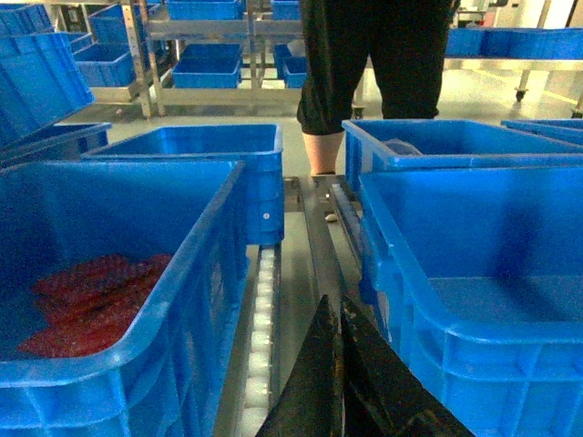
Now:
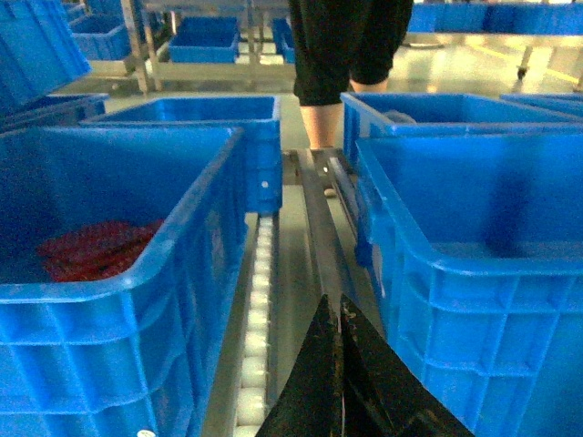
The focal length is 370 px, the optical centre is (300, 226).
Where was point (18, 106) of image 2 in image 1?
[20, 140]
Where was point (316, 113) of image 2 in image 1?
[318, 139]
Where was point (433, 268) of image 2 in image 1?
[446, 333]
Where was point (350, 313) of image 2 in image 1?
on the gripper
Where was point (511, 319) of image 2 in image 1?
[533, 386]
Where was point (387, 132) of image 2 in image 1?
[390, 164]
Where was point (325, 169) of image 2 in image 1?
[327, 195]
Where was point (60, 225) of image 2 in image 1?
[58, 259]
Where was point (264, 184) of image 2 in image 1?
[266, 216]
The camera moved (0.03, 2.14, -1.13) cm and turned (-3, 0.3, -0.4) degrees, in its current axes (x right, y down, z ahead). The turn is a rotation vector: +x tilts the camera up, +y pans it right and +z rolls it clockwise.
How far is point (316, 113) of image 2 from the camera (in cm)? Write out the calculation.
Same point in image 1: (318, 139)
Lens distortion: small
With the camera's turn undone = (318, 139) rotated by (3, -0.3, 0.4) degrees = (317, 118)
Shift in y = 118 − 113 = 5 px, too small to triangulate
Estimated depth ≈ 111.4 cm
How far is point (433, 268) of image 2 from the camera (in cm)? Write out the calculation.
Same point in image 1: (446, 333)
Lens distortion: small
With the camera's turn undone = (446, 333) rotated by (3, -0.3, 0.4) degrees = (441, 313)
Shift in y = 313 − 268 = 45 px
Pixels from centre = 313 − 226 = 87 px
Depth = (focal length × move down − pixels from centre × move ahead) ÷ shift = (370 × 2.14 − 87 × (-1.13)) ÷ 45 = (791.8 − (-98.31)) ÷ 45 = 890.11 ÷ 45 = 19.8 cm
